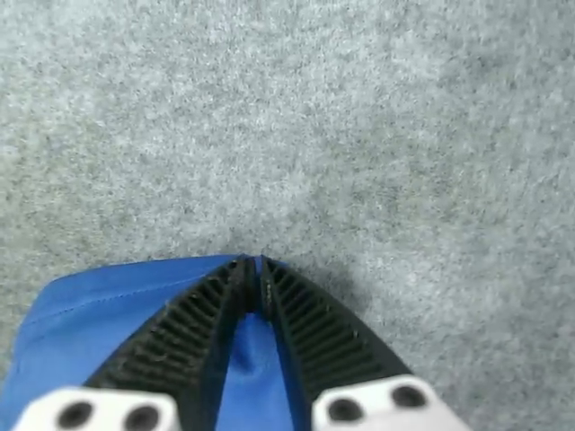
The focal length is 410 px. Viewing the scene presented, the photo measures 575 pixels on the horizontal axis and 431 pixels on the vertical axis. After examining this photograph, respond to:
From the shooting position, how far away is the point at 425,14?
13.5cm

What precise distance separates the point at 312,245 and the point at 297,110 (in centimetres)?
5.0

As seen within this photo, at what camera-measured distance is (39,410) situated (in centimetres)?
7.2

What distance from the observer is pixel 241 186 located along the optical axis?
15.3 cm

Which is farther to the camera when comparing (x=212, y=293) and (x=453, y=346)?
(x=453, y=346)

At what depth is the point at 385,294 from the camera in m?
0.157

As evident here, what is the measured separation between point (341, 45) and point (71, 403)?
127 mm

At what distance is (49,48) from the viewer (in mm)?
149

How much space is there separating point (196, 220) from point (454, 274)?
9.9cm

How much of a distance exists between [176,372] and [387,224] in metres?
0.094

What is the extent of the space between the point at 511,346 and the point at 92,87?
0.609 ft

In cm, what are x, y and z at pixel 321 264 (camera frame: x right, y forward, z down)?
(1.5, 15.7, 2.1)

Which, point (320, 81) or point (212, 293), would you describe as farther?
point (320, 81)

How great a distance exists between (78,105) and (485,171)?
150mm

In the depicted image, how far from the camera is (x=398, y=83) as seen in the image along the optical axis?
0.140 m

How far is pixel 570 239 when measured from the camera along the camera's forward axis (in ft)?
0.483

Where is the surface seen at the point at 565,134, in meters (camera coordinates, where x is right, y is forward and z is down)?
(0.097, 0.140, -0.026)

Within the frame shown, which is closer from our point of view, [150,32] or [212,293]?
[212,293]

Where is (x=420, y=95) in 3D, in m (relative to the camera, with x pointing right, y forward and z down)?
(0.047, 0.141, -0.039)

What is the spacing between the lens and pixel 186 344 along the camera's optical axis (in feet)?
0.308

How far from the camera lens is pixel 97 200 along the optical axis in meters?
0.159
